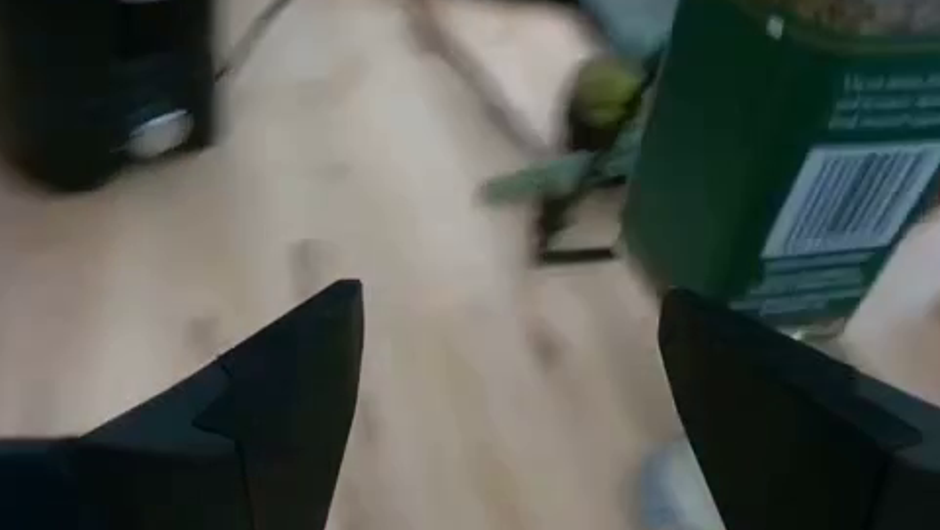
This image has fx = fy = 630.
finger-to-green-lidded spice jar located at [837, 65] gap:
6.2 cm
